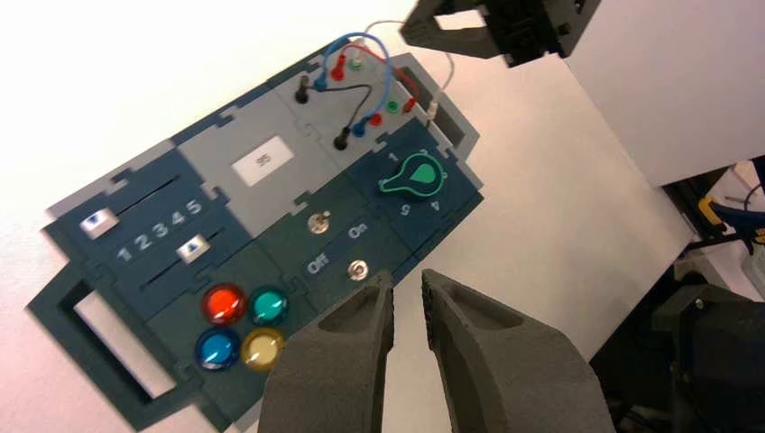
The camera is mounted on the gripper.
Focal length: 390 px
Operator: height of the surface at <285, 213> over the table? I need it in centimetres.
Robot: Roughly 7.7 centimetres.
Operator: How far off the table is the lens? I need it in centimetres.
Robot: Roughly 41.5 centimetres.
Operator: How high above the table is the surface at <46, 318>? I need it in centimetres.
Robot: Roughly 7.6 centimetres.
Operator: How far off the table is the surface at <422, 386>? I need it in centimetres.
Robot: Roughly 2.7 centimetres.
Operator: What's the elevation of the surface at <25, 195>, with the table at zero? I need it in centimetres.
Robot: Roughly 6.4 centimetres.
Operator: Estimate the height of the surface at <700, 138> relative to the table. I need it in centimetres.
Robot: Roughly 9.4 centimetres.
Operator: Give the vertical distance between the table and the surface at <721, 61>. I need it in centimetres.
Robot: Roughly 15.8 centimetres.
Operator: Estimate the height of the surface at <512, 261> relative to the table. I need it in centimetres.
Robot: Roughly 0.0 centimetres.
